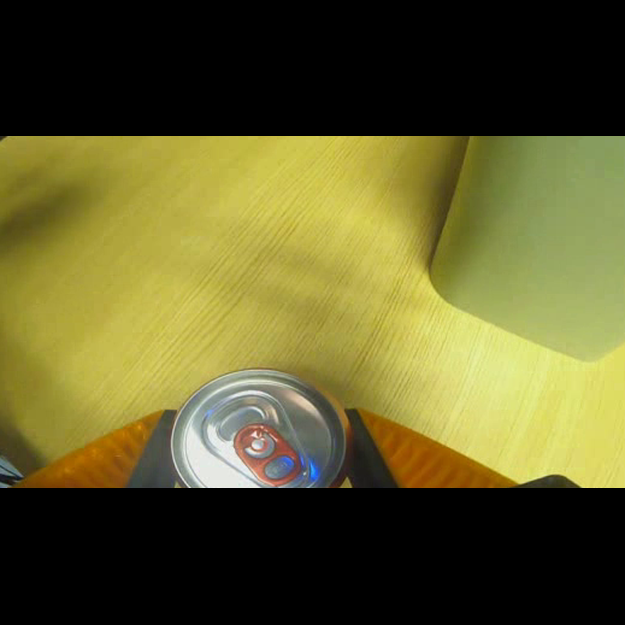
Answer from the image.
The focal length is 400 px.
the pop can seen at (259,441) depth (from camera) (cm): 11
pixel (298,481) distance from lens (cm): 10
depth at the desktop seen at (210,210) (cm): 34
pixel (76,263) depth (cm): 31
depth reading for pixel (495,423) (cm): 23
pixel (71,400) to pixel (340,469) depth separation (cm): 13
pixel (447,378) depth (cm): 25
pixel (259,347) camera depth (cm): 27
